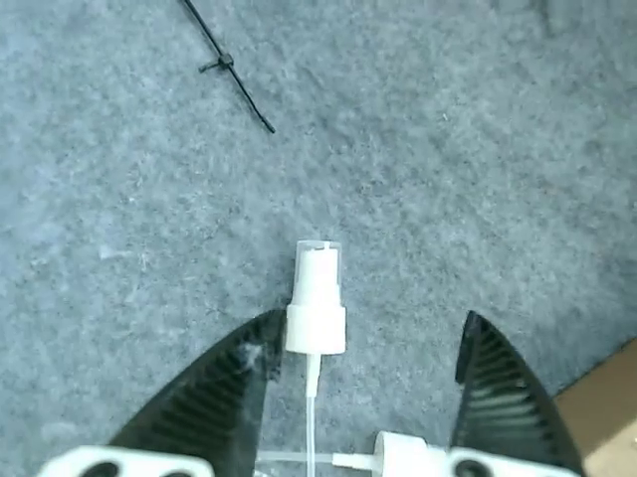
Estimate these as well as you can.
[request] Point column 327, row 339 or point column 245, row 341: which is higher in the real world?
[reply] Point column 245, row 341.
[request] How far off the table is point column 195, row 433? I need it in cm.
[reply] 9 centimeters.
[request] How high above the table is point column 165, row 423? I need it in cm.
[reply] 9 centimeters.
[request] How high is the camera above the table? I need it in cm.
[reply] 18 centimeters.
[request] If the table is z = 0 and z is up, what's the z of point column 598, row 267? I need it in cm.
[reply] 0 centimeters.
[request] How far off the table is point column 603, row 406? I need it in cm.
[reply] 2 centimeters.
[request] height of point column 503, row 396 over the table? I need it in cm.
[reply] 9 centimeters.
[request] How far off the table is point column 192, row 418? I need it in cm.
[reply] 9 centimeters.
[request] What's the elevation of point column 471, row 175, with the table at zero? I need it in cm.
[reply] 0 centimeters.
